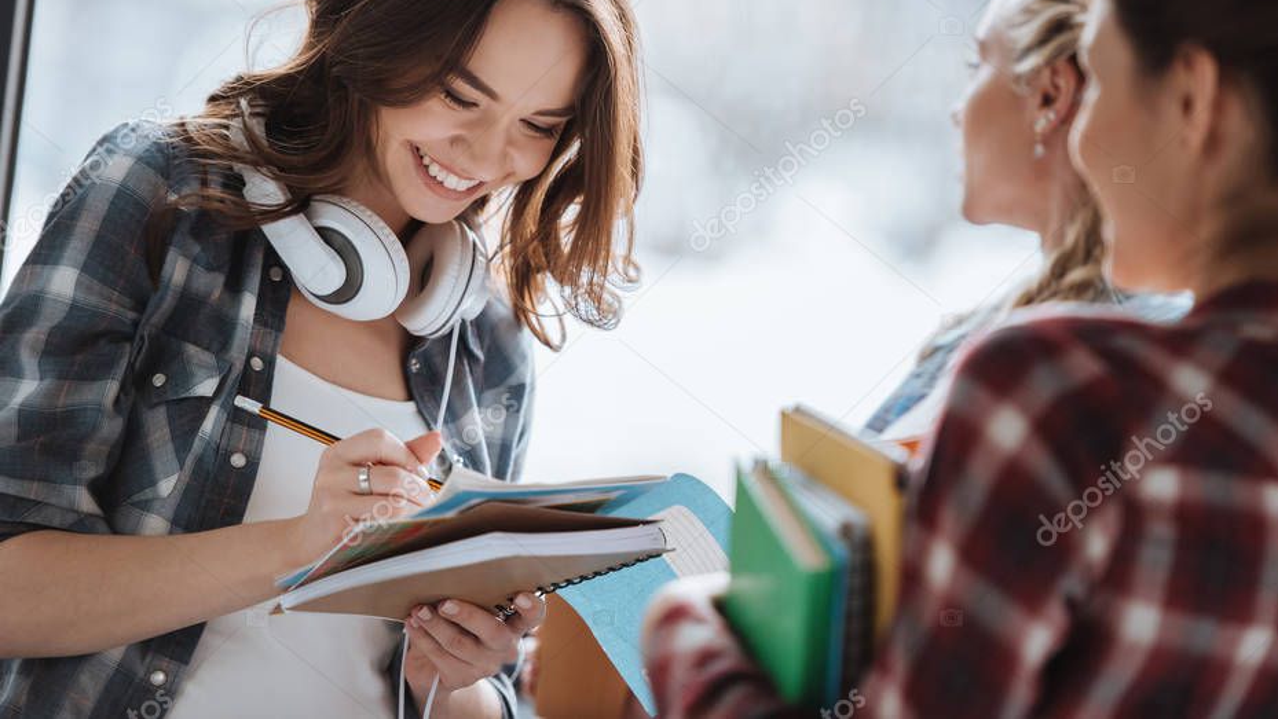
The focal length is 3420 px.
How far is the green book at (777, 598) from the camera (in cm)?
156.9
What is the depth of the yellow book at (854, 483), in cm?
157.3
